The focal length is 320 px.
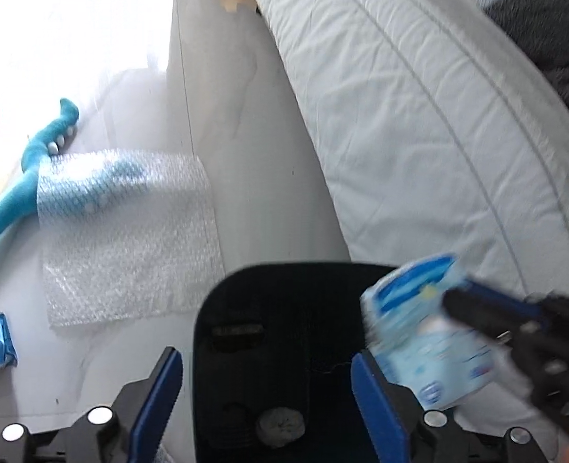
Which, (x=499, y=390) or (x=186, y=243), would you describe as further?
(x=186, y=243)

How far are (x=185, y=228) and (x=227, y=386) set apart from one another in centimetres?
25.8

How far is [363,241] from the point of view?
349mm

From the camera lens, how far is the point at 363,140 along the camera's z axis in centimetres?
32.4

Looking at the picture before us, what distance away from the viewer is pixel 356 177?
0.346 metres

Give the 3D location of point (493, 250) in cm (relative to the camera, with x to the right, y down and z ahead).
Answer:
(16.4, 0.9, 21.0)

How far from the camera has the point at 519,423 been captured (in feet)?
0.537

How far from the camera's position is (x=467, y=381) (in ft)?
0.412

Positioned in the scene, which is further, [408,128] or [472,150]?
[408,128]

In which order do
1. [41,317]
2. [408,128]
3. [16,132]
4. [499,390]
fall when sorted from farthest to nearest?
1. [16,132]
2. [41,317]
3. [408,128]
4. [499,390]

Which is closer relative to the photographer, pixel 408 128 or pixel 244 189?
pixel 408 128

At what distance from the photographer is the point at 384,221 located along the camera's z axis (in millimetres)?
315

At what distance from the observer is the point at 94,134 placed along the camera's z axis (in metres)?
0.519

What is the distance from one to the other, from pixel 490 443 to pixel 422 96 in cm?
27.9

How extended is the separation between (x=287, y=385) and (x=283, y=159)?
421 mm

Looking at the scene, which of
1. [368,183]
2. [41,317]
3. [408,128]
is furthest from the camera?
[41,317]

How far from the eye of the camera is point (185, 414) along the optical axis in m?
0.391

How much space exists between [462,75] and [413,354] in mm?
241

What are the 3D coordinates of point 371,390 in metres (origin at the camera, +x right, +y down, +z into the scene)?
(0.029, 0.050, 0.090)

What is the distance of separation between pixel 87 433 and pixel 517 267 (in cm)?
26.6

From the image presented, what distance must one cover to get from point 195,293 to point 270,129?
1.244 feet

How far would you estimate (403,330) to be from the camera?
0.145 meters

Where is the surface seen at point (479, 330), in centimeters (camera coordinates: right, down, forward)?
(9.0, 4.2, 12.1)
